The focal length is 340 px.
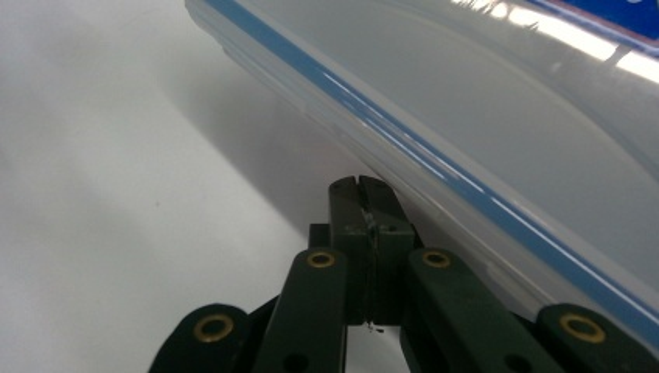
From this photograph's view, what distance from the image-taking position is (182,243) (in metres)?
0.13

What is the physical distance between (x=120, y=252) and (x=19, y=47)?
136 mm

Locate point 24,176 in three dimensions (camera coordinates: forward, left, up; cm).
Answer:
(14.1, 12.8, 0.5)

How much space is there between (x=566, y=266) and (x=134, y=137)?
0.523ft

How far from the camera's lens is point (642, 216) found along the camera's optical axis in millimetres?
106

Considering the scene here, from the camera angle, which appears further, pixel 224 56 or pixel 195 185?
pixel 224 56

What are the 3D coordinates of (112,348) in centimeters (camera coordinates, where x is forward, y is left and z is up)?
(11.1, 7.1, -5.4)

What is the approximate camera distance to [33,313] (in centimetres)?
11.7

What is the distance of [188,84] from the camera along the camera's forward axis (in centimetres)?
16.0

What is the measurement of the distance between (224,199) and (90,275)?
2.13 inches

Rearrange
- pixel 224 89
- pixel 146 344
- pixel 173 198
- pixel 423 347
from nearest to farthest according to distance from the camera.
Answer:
1. pixel 423 347
2. pixel 146 344
3. pixel 173 198
4. pixel 224 89

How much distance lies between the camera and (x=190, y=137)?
14.6cm

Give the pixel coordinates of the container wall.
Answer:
(496,148)

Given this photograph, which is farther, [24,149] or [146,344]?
[24,149]

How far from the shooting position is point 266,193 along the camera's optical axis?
0.13 metres

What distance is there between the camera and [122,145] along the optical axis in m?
0.15

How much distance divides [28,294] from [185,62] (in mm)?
116

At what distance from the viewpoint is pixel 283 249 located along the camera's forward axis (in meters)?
0.12
